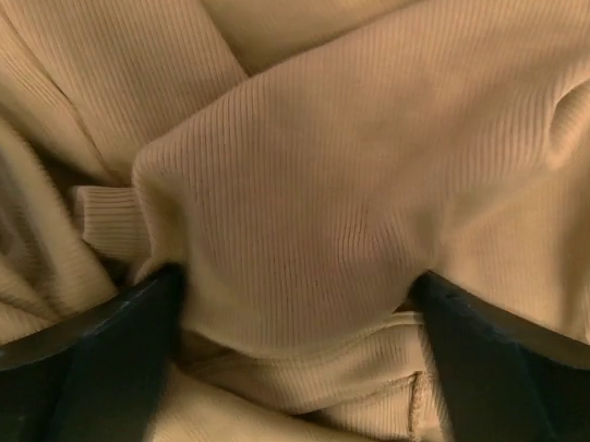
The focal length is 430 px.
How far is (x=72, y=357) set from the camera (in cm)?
8.0

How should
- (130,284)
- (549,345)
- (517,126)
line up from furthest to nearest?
(130,284), (517,126), (549,345)

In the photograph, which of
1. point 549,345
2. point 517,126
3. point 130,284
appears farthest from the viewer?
point 130,284

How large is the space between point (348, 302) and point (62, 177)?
0.101 meters

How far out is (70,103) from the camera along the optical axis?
13.3cm

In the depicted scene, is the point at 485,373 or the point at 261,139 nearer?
the point at 485,373

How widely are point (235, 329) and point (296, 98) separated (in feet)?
0.237

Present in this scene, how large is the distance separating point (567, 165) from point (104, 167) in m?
0.155

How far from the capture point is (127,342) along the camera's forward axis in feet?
0.340

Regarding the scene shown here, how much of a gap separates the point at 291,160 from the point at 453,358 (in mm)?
71

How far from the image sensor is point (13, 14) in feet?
0.398

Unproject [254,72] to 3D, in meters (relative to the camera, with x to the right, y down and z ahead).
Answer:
(-0.013, -0.047, 0.137)

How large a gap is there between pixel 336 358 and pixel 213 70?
0.334ft

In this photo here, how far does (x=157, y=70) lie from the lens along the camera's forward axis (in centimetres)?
13.2

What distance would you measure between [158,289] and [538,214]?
131 mm

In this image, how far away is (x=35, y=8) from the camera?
0.401 feet

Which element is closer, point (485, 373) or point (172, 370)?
point (485, 373)

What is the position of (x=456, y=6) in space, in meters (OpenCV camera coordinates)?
(0.049, -0.065, 0.128)

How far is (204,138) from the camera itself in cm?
11.9

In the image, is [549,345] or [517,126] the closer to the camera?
[549,345]

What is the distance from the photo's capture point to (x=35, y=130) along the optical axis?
0.444ft

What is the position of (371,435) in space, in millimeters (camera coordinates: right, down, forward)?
(30, 85, 165)

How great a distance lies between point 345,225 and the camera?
127 millimetres
